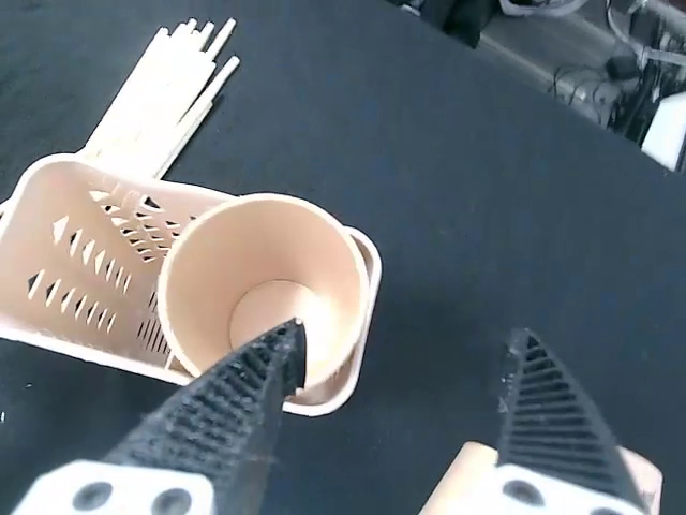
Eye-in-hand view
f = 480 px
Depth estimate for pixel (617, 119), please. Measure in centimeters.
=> approximately 151.1 cm
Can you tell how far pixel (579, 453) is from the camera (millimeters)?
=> approximately 85 mm
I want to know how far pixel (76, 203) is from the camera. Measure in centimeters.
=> approximately 22.1 cm
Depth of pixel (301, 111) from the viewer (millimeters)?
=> approximately 400 mm
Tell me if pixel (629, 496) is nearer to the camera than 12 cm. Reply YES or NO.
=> YES
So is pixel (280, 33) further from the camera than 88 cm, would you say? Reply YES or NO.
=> NO
